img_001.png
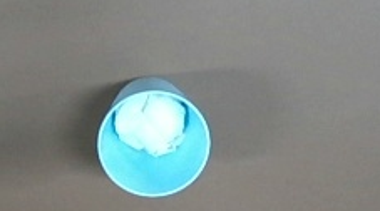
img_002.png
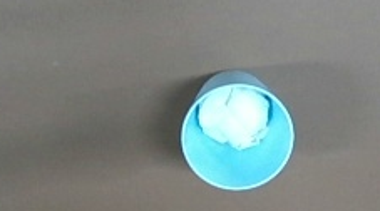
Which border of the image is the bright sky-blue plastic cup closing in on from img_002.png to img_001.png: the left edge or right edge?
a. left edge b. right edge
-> a
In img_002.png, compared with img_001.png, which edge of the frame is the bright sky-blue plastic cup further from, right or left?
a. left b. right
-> a
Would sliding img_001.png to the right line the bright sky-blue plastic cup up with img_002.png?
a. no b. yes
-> b
